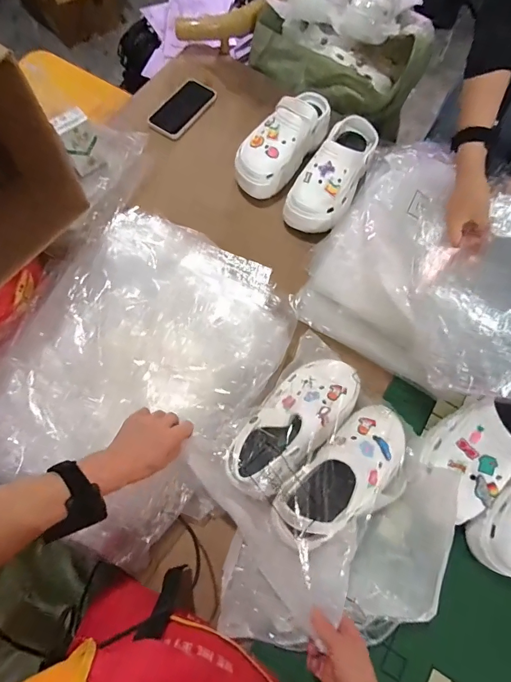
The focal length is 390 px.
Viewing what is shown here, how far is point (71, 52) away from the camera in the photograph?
73.95 inches

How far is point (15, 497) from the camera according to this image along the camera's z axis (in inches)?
14.01

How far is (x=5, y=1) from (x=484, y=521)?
112.42 inches

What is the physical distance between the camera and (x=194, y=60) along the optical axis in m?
0.909

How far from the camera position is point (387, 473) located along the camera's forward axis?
1.858 ft

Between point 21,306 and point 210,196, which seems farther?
point 210,196

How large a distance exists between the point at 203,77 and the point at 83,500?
92.2 centimetres

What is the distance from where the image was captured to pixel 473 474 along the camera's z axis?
551 millimetres

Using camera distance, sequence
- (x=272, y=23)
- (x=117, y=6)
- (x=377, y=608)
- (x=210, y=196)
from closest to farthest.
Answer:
(x=377, y=608) → (x=210, y=196) → (x=272, y=23) → (x=117, y=6)

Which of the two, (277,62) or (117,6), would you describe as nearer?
(277,62)

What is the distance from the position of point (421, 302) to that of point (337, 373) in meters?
0.186

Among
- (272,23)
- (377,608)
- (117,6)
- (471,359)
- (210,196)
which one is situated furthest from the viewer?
(117,6)

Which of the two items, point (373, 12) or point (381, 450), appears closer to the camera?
point (381, 450)

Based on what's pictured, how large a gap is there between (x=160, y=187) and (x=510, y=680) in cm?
99.9

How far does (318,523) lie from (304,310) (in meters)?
0.356

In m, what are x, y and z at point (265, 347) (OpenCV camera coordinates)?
(0.016, 0.010, 0.610)

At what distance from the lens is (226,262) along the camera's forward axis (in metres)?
0.699

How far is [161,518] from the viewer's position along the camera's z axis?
555mm

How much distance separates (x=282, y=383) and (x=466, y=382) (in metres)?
0.273

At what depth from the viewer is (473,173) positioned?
2.047 ft

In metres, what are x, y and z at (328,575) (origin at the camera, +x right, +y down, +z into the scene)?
(0.096, 0.310, 0.514)

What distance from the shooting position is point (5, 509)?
347 mm

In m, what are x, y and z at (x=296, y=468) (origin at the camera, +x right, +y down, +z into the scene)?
(0.056, 0.173, 0.526)
